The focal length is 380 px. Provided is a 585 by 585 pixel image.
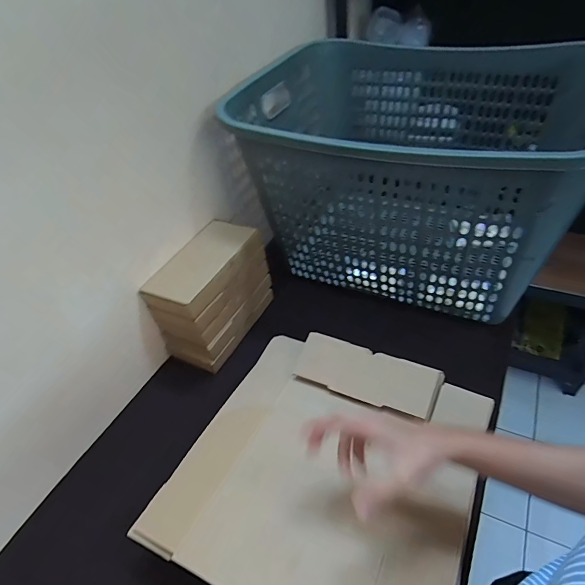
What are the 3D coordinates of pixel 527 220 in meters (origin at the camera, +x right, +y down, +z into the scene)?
(0.305, -0.092, 0.475)

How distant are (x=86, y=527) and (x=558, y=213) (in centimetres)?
79.8

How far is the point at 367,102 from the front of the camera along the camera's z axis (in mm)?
851

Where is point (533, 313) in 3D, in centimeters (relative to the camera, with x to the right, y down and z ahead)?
(94.3, 8.2, 141.3)

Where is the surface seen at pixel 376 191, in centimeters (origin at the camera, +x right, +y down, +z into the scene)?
(12.6, -14.8, 56.1)

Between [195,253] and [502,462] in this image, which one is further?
[195,253]

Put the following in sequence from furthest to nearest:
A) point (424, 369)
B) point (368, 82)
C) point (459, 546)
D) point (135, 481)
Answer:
1. point (368, 82)
2. point (135, 481)
3. point (424, 369)
4. point (459, 546)

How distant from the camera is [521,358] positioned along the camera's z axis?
1.325 metres

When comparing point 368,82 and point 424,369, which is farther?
point 368,82

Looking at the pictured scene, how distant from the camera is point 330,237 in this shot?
64.9 cm

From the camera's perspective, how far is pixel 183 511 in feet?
1.410

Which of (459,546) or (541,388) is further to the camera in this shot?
(541,388)

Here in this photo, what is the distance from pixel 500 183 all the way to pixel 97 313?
68.4 centimetres

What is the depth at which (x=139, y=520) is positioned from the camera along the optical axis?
1.417 ft

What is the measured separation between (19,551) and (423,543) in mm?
536

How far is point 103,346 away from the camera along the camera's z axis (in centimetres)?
70.4

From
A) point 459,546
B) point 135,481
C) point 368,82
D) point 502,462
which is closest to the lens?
point 502,462

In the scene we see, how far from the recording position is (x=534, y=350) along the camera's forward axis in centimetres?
130.3

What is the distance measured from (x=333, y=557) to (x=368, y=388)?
0.719 feet

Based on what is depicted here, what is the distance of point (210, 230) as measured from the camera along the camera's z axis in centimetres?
69.5

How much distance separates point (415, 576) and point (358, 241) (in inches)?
17.92

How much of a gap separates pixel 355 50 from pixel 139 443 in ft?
2.858

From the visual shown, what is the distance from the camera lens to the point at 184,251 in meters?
0.700
